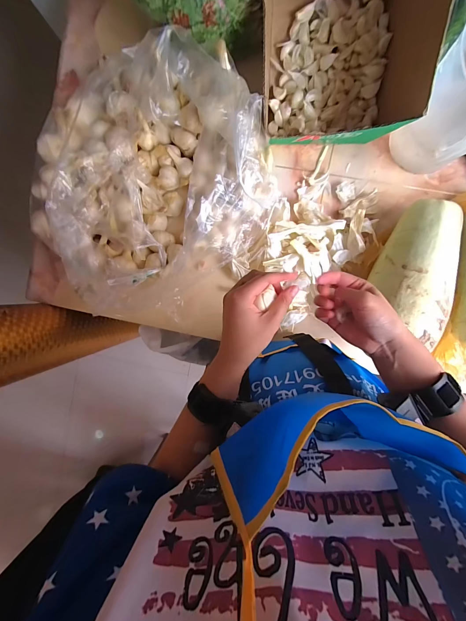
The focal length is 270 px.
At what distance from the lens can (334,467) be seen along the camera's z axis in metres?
0.209

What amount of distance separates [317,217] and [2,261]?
1.850m

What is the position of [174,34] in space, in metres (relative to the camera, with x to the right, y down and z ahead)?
(-0.094, -0.440, 0.426)

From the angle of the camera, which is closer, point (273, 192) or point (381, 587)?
point (381, 587)

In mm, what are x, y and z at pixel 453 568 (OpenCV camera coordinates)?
(129, 151, 156)

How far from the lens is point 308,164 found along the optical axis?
1.852ft

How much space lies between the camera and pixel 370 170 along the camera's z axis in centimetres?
55.4

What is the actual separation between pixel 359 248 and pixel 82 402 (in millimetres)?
1702

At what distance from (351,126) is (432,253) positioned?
0.294 meters

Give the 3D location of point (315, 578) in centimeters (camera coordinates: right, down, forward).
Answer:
(4.9, 15.8, 15.8)

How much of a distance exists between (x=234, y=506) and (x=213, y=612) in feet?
0.170

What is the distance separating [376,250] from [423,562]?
0.477 m

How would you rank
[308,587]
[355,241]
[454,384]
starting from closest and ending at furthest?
1. [308,587]
2. [454,384]
3. [355,241]

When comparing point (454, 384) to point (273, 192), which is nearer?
point (454, 384)

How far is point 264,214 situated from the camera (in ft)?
1.690

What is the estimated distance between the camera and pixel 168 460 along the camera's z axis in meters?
0.325

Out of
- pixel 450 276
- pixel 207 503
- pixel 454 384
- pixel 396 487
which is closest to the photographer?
pixel 396 487

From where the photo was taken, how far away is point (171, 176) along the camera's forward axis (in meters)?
0.542

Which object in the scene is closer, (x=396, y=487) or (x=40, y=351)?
(x=396, y=487)

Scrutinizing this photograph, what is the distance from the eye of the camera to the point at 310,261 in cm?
52.3

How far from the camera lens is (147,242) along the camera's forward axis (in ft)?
1.695

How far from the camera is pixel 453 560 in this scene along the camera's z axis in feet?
0.519

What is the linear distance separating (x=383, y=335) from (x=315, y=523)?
208mm
